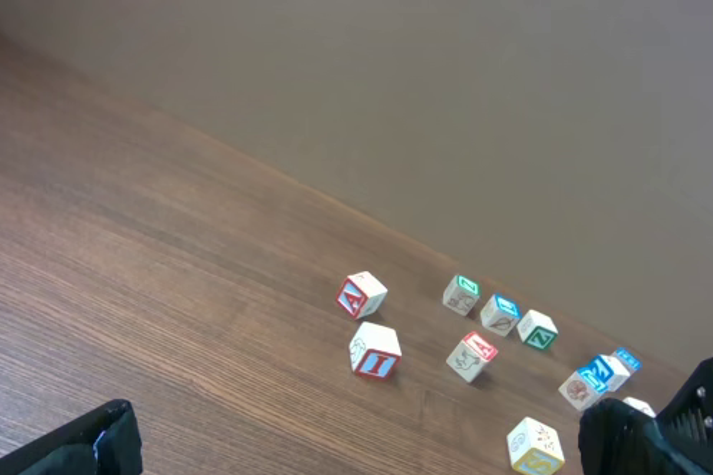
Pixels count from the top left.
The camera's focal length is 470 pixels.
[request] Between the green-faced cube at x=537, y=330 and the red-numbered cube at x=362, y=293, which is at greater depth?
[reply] The green-faced cube.
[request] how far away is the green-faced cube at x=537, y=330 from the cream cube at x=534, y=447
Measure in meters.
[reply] About 0.202 m.
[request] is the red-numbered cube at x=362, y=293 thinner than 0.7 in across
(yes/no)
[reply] No.
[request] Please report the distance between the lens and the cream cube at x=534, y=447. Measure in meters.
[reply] About 0.344 m.
